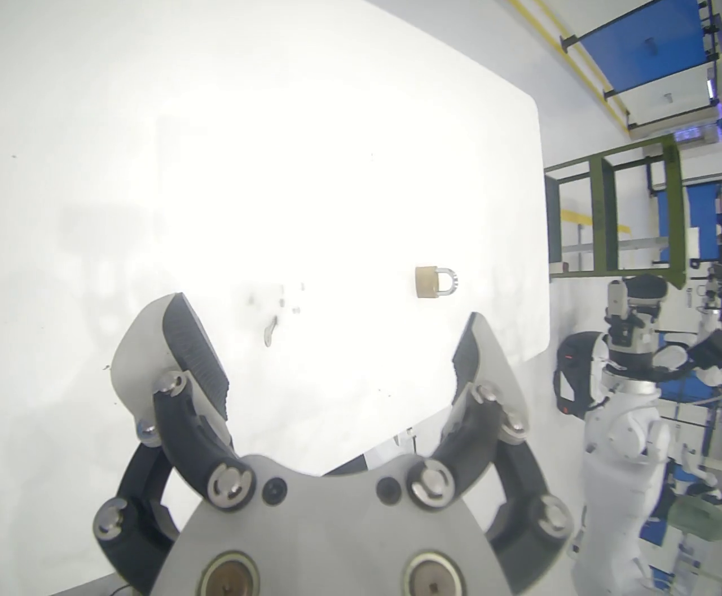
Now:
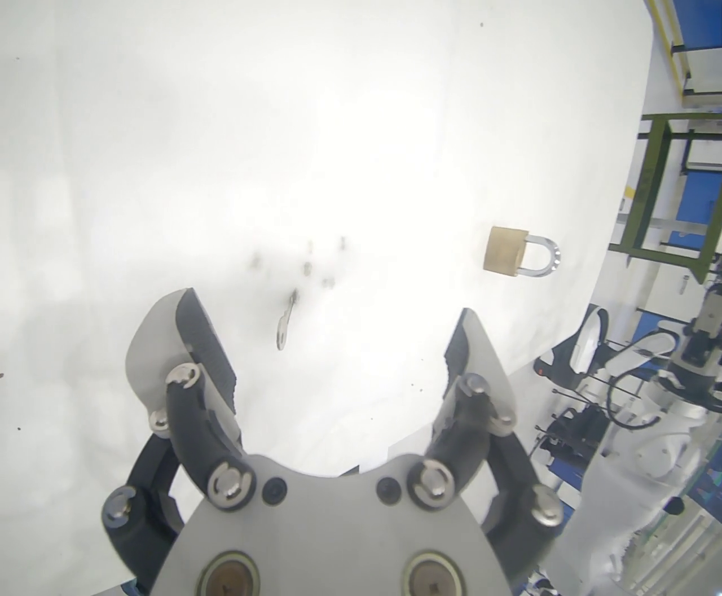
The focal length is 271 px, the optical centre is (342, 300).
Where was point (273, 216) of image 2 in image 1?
[256, 275]
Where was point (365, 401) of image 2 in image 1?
[339, 402]
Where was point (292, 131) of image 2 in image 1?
[263, 231]
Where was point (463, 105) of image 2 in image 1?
[367, 199]
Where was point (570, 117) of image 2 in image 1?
[461, 187]
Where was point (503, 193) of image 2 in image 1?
[417, 245]
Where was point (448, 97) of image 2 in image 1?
[356, 198]
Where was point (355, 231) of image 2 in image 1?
[308, 279]
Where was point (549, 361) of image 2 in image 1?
[571, 397]
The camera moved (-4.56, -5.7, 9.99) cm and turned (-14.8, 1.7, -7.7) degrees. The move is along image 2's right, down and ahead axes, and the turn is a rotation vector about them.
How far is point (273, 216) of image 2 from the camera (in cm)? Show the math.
In image 1: (256, 275)
Lens distortion: small
Without the rotation = (256, 275) rotated by (14.8, -1.7, 7.7) degrees = (250, 187)
Shift in y = 187 - 216 = -29 px
Pixels from centre = 187 - 300 = -113 px
Depth = (focal length × move down - pixels from centre × move ahead) / shift = (271 × (-5.7) - (-113) × 9.99) / (-29) = (-1544.7 - (-1128.87)) / (-29) = -415.83 / (-29) = 14.3 cm
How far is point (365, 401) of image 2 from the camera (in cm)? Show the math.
In image 1: (339, 402)
Lens distortion: small
Without the rotation = (339, 402) rotated by (14.8, -1.7, 7.7) degrees = (323, 326)
Shift in y = 326 - 401 = -75 px
Pixels from centre = 326 - 300 = 26 px
Depth = (focal length × move down - pixels from centre × move ahead) / shift = (271 × (-5.7) - 26 × 9.99) / (-75) = (-1544.7 - 259.74) / (-75) = -1804.44 / (-75) = 24.1 cm
